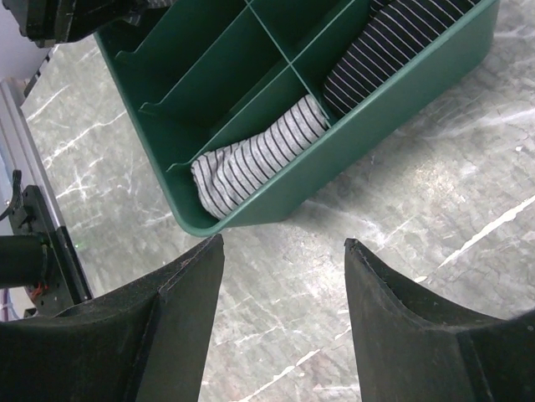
How far ahead of your fingertips is the underwear near x=256, y=154, counting only the way the gripper faces?
9.5 cm

Should the end effector go left or right so it's aligned with the green tray near x=403, y=101?
right

how far ahead of the gripper tips is the green tray near x=403, y=101 along its axis
10.0 cm

How far laterally do the gripper fingers have to travel to be aligned with the underwear near x=256, y=154?
2.1 cm to the left

